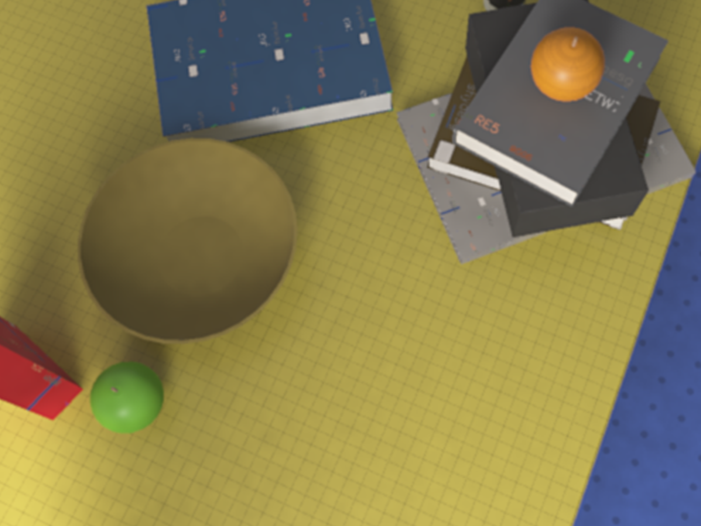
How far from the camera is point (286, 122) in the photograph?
0.843 meters

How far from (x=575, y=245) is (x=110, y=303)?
0.430 m

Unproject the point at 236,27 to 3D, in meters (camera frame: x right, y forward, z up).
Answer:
(-0.114, 0.859, 0.237)

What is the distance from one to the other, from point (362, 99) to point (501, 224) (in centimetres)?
18.2

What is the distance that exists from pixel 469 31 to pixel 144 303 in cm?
39.3

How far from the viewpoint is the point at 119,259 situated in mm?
802

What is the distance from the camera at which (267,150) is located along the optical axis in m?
0.850

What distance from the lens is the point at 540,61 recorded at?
26.63 inches

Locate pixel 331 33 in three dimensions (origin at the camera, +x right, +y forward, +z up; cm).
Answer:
(-1.9, 84.9, 23.0)

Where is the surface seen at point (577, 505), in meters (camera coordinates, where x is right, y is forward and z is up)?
(0.193, 0.718, -0.206)

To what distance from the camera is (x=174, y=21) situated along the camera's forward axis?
86.6cm

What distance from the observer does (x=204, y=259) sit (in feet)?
2.664

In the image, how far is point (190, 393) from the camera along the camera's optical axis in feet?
2.540

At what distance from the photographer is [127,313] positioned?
0.772 meters

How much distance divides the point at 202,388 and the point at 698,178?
43.19 inches

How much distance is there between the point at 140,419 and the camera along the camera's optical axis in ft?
2.387
